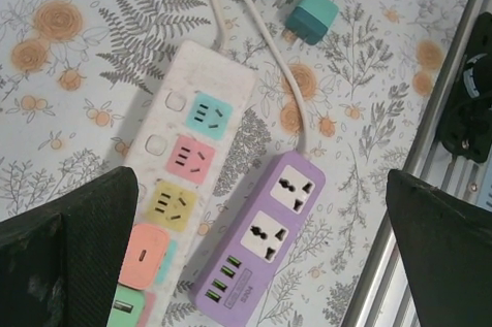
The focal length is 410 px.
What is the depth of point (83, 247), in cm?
10.6
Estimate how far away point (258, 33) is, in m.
0.43
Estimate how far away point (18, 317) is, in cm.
7.8
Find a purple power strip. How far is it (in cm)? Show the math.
Location: (234, 280)
Endpoints: (211, 318), (306, 160)
Size in the image = sqrt((306 - 211)^2 + (318 - 160)^2) = 184 px
Actual size: about 15.7 cm
Distance = focal length * actual size / size in the image = 410 * 15.7 / 184 = 35.0 cm
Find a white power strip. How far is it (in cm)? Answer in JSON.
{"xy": [176, 156], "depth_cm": 34.2}
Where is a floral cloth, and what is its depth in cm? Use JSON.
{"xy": [57, 29], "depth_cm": 36.3}
